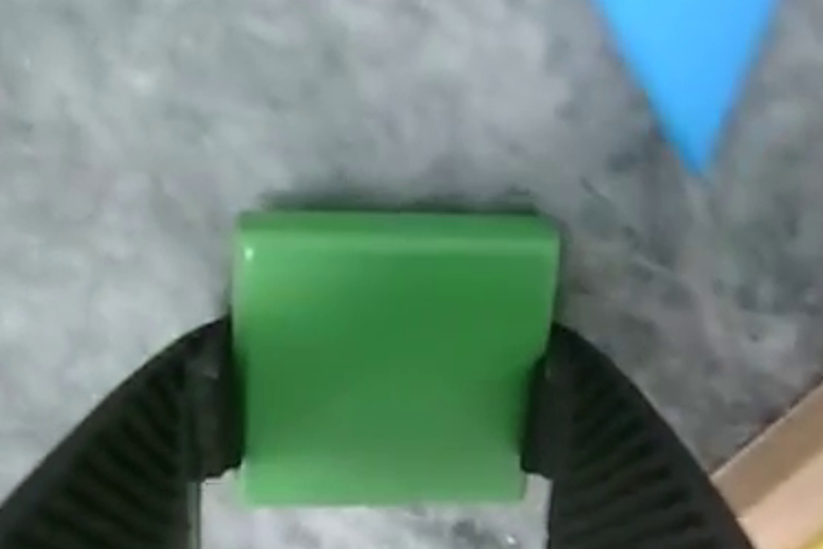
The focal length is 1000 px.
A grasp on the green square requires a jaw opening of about 3.3 cm.
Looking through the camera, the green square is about 10.9 cm away.
